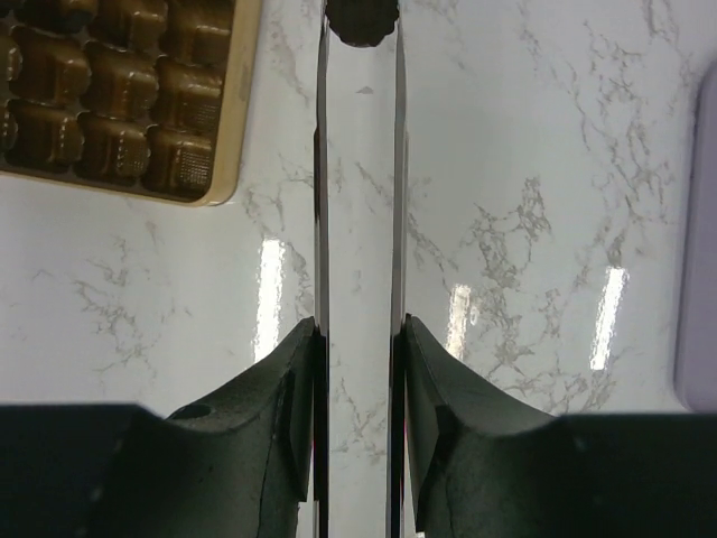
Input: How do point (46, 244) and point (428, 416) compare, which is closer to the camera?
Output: point (428, 416)
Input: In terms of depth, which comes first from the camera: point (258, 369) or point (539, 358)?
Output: point (258, 369)
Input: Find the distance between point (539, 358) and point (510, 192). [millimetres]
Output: 144
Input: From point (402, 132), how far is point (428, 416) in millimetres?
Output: 288
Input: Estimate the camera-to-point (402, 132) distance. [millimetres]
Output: 339
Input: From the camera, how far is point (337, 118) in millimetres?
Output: 337
